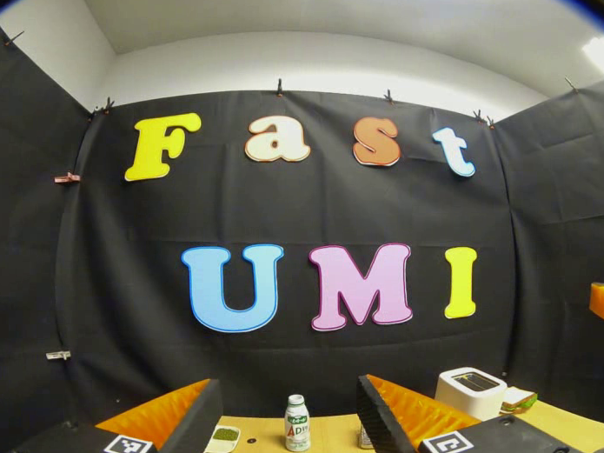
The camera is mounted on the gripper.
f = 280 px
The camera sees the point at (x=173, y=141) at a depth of 95 centimeters.
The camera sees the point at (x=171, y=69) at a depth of 109 centimeters.
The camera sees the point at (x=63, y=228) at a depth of 78 centimeters.
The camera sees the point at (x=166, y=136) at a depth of 95 centimeters.
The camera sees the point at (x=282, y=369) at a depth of 80 centimeters.
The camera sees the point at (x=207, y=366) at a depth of 76 centimeters.
